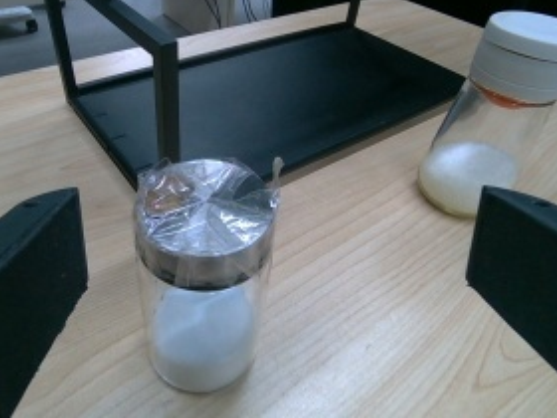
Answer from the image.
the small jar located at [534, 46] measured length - 5.5 inches.
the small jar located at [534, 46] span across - 2.3 inches.
